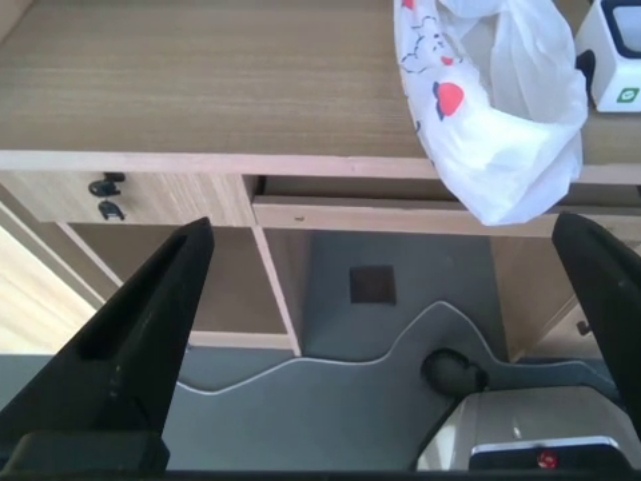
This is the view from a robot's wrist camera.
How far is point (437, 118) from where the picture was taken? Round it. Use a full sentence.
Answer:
The distance between the lens and point (437, 118) is 14 inches.
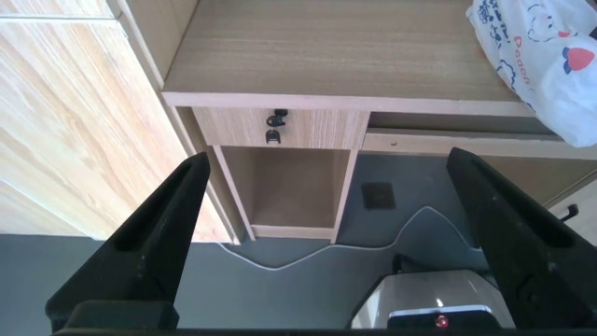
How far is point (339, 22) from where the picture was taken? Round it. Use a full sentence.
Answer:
The distance between the lens and point (339, 22) is 21 inches.
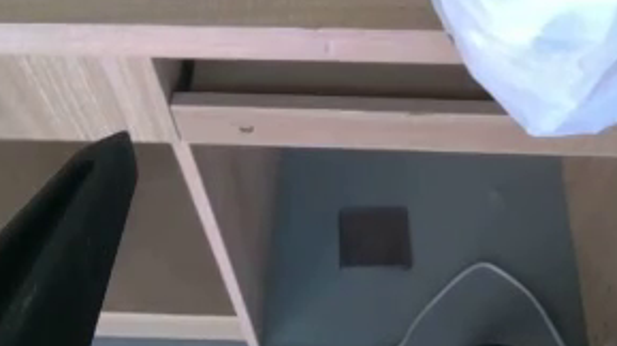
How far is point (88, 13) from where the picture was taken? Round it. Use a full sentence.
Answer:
The distance between the lens and point (88, 13) is 18 inches.
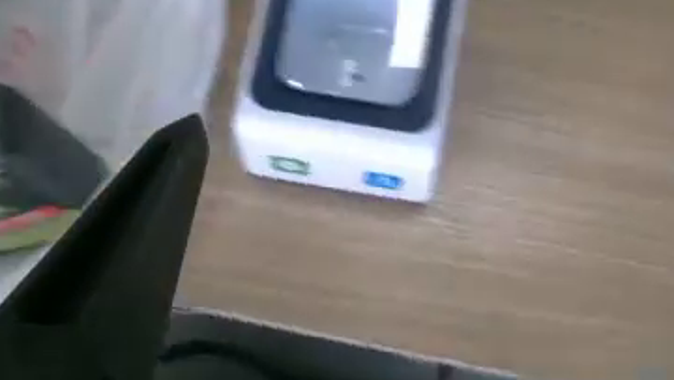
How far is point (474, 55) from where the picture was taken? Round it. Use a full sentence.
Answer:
The distance between the lens and point (474, 55) is 12 inches.
